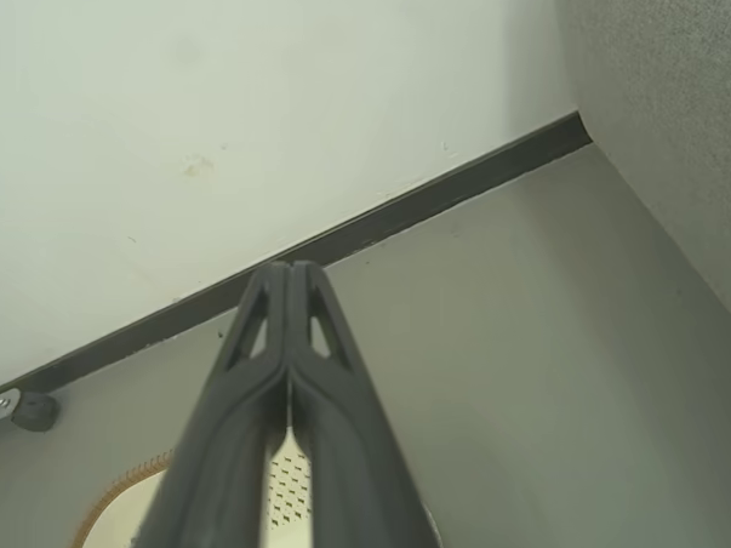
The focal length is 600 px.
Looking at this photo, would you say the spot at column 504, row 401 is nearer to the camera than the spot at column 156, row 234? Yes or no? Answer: Yes
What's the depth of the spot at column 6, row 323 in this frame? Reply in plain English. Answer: Roughly 74.6 cm.
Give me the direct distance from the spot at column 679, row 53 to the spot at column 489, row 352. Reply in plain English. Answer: My estimate is 33.1 cm.
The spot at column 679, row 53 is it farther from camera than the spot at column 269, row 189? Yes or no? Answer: No
